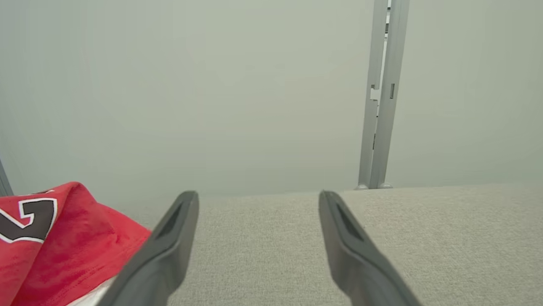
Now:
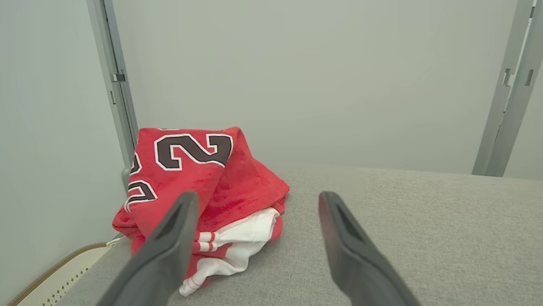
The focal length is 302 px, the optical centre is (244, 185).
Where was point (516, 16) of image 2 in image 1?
[373, 36]
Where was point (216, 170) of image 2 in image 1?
[26, 249]
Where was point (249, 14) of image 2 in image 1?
[120, 41]
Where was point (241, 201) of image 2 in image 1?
[82, 273]
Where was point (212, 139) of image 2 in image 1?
[27, 207]
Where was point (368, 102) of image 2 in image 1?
[255, 124]
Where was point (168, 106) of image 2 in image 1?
[42, 144]
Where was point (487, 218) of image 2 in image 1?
hidden
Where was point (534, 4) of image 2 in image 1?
[387, 21]
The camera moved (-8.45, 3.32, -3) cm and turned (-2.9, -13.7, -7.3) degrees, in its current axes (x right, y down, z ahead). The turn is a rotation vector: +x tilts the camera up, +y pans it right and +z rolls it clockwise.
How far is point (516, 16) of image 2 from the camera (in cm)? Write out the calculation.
In image 1: (373, 36)
Lens distortion: too large to triangulate
Estimated depth: about 58.7 cm
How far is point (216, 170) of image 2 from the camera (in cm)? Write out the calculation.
In image 1: (26, 249)
Lens distortion: too large to triangulate
Estimated depth: about 28.8 cm
